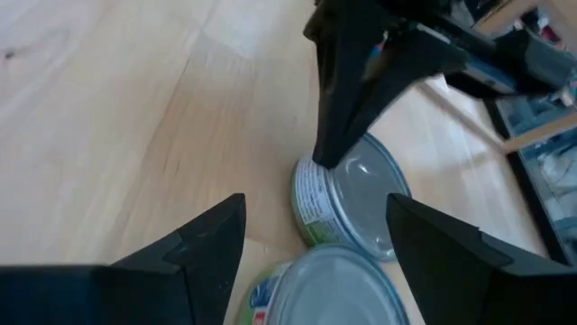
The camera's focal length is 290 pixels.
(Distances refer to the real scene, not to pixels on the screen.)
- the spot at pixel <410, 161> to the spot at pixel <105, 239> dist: 0.270 m
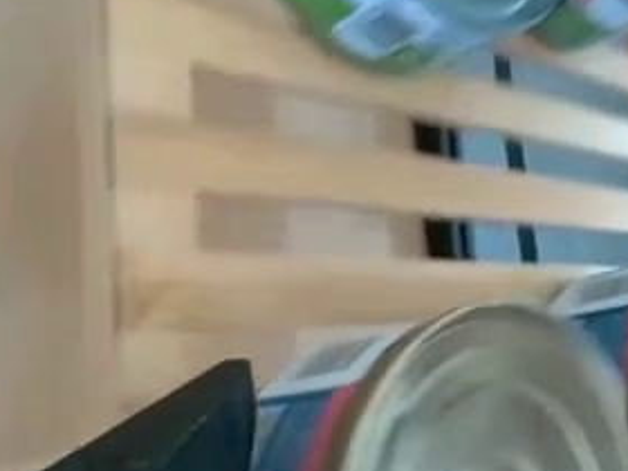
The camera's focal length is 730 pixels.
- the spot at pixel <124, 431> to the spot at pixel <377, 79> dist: 0.130 m
